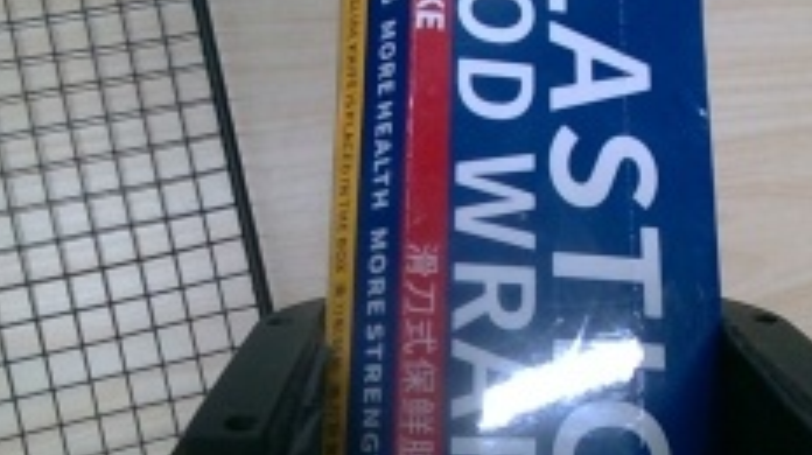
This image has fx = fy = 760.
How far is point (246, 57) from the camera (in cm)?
28.0
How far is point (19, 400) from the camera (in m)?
0.264
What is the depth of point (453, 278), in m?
0.086
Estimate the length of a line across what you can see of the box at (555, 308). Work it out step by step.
Actual size ~ 4.7 cm
Edges: (330, 308), (719, 308)
Size in the image = 719 - 330 = 389 px
